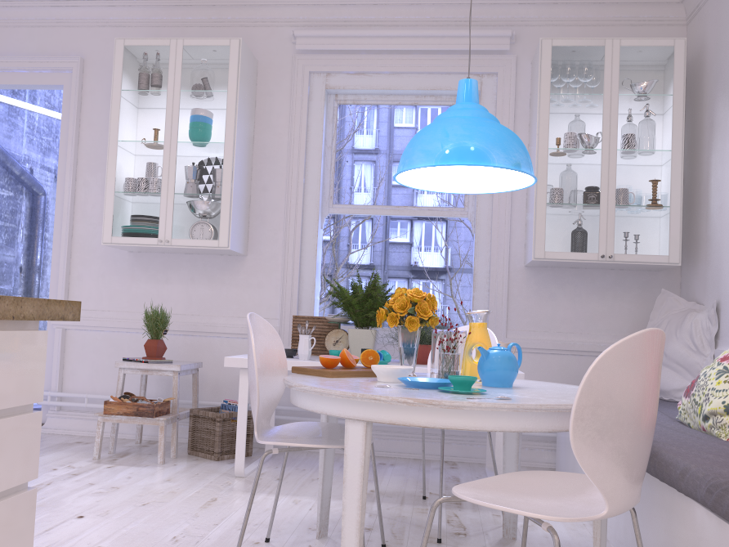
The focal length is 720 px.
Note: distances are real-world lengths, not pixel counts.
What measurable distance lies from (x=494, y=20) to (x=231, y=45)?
1682 mm

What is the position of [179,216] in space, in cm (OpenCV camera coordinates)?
(-113, -35, 443)

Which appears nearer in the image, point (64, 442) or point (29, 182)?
point (64, 442)

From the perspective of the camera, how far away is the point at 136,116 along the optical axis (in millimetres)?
4514

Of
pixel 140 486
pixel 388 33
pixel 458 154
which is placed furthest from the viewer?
pixel 388 33

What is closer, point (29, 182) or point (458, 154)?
point (458, 154)

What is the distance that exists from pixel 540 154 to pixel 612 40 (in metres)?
0.78

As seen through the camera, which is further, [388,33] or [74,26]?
[74,26]

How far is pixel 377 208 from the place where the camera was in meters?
4.85

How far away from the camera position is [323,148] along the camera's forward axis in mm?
4847

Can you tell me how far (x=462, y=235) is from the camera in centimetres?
797

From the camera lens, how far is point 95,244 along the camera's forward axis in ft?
16.1

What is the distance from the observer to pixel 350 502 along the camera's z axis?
2031mm

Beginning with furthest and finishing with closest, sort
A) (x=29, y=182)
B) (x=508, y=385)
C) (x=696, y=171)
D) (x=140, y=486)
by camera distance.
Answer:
1. (x=29, y=182)
2. (x=696, y=171)
3. (x=140, y=486)
4. (x=508, y=385)

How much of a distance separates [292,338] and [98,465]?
1.29 m

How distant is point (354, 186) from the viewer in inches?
192

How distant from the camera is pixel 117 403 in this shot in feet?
13.1

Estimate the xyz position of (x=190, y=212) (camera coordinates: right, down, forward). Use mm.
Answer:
(-1062, -374, 4429)

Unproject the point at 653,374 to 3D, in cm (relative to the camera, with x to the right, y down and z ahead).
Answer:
(63, 22, 158)

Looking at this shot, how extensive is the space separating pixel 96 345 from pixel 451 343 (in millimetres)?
3052

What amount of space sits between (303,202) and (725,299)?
2.56 m

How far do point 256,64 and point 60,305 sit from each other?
3.61 meters

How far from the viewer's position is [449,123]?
275 centimetres
